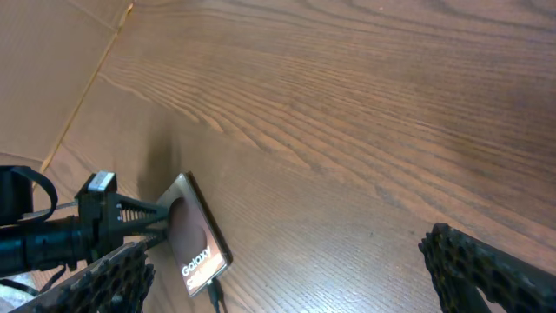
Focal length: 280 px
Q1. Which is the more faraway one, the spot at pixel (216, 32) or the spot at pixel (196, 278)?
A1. spot at pixel (216, 32)

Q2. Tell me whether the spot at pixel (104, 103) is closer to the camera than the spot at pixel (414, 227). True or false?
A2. false

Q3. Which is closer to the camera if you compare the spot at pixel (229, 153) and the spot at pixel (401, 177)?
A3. spot at pixel (401, 177)

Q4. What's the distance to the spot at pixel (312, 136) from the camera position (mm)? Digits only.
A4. 352

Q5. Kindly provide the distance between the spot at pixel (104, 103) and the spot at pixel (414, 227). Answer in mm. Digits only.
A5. 675

